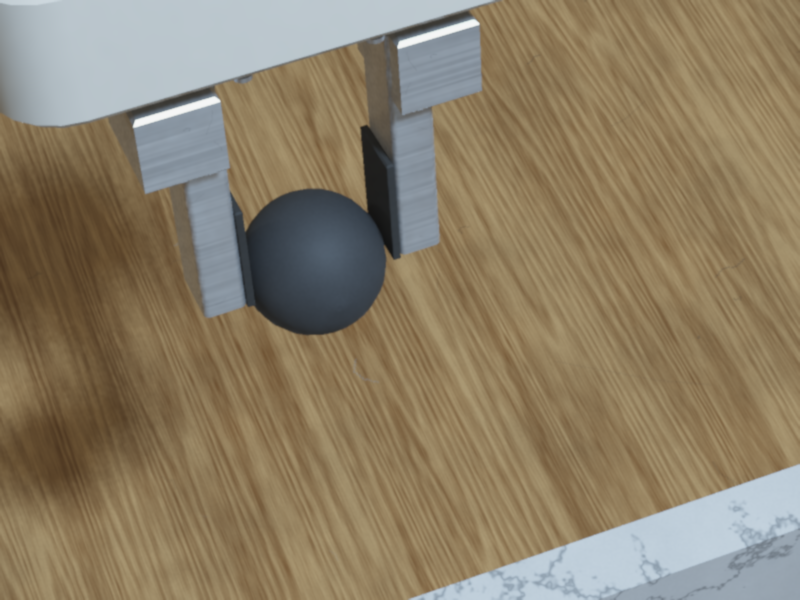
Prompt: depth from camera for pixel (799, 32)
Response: 1026 millimetres.

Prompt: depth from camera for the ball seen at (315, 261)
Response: 578 millimetres.

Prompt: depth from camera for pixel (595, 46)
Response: 1017 millimetres.

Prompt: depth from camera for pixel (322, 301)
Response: 581 millimetres.

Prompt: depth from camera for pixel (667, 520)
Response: 665 millimetres.

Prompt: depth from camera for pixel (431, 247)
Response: 946 millimetres.

